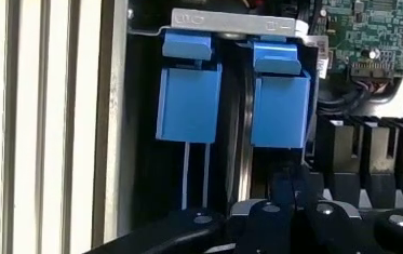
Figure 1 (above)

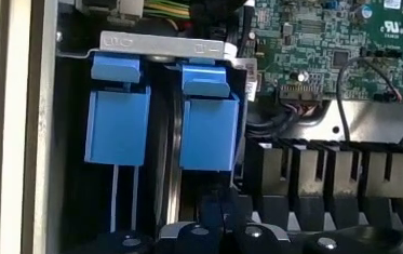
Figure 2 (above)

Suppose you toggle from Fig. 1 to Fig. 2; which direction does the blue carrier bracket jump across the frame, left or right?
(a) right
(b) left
b
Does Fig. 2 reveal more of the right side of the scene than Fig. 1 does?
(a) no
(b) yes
b
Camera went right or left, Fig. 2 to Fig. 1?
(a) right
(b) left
b
